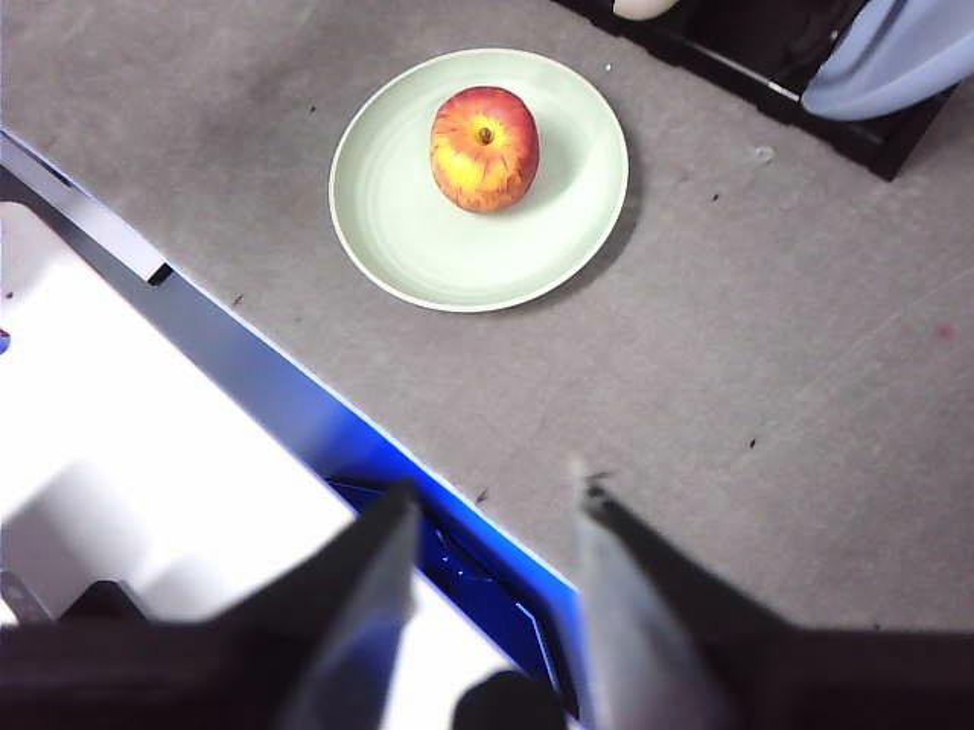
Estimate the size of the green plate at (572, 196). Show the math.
True size: about 19.8 cm
Opposite edges: (329, 180), (627, 180)
Size in pixels = 627 - 329 = 298 px
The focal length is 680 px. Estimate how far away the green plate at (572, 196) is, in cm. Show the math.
Depth = focal length * true size / size in pixels = 680 * 19.8 / 298 = 45.2 cm
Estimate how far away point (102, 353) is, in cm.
44.6
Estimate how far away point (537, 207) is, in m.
0.462
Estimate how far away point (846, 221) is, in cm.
43.8
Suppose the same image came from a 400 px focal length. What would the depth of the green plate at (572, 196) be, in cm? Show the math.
Depth = focal length * true size / size in pixels = 400 * 19.8 / 298 = 26.6 cm
